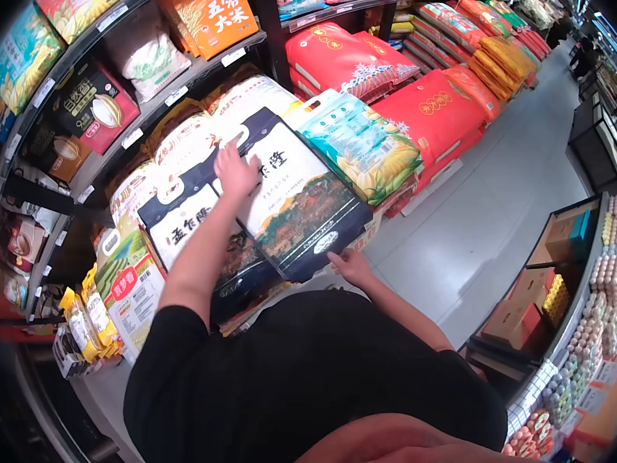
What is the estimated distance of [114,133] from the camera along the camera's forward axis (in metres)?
0.635

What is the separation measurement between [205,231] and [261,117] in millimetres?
413

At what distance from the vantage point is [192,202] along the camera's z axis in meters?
0.659

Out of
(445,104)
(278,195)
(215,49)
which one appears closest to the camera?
(278,195)

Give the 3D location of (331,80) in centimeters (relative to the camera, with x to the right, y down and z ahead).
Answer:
(9.3, -63.2, 85.0)

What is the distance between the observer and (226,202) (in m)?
0.481

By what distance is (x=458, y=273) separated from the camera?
1.506 m

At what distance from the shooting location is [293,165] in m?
0.606

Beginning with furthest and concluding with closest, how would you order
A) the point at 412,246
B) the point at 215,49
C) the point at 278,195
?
the point at 412,246
the point at 215,49
the point at 278,195

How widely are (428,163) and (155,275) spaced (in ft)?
3.365

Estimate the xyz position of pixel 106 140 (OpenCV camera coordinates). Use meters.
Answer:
(-0.801, -0.361, 0.633)

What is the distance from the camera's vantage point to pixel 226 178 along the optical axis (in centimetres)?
52.3

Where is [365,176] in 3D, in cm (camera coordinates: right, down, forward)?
(16.1, -15.6, 65.0)

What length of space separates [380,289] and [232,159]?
1.498 feet

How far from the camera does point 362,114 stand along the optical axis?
0.700 meters

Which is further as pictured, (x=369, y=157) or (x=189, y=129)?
(x=189, y=129)

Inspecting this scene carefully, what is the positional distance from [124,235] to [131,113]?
1.550ft

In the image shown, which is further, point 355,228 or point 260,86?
point 260,86

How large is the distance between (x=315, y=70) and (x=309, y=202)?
678mm

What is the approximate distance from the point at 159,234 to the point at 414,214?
5.122 ft

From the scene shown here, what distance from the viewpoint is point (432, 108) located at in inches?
32.79

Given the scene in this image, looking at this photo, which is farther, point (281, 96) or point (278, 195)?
point (281, 96)

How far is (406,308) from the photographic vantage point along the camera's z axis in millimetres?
482
